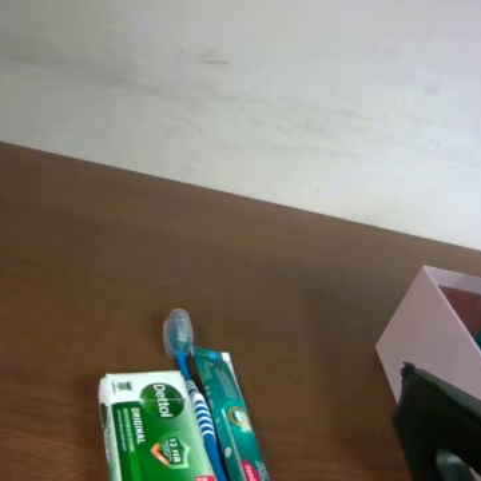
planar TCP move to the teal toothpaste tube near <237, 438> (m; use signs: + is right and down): 0.03, 0.15
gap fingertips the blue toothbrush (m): 0.24
